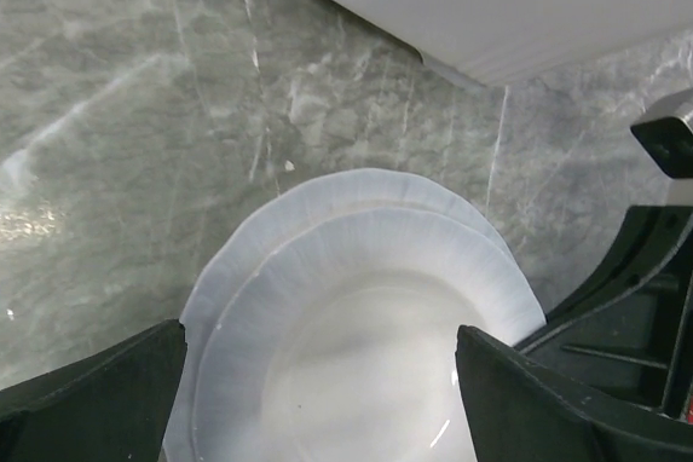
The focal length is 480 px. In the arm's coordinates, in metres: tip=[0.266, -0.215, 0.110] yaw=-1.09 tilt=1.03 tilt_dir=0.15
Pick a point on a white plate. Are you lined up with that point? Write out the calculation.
White plate: at (333, 456)
Going straight down, the gripper lands at: (257, 325)
Error right in the image ≈ 0.049 m
Error up in the image ≈ -0.068 m
Image right, in the arm's axes = (cos(yaw), sin(yaw)) = (cos(-1.09), sin(-1.09)) = (0.462, -0.887)
Image up, in the arm's axes = (-sin(yaw), cos(yaw)) = (0.887, 0.462)
Move = error right × image right + error up × image up = 0.049 × (0.462, -0.887) + (-0.068) × (0.887, 0.462) = (-0.038, -0.075) m
New position = tip + move = (0.266, -0.215) + (-0.038, -0.075) = (0.228, -0.290) m
Distance to move = √((-0.038)² + (-0.075)²) = 0.084 m
Lined up (within 0.02 m)? 0.084 ≥ 0.02, so no
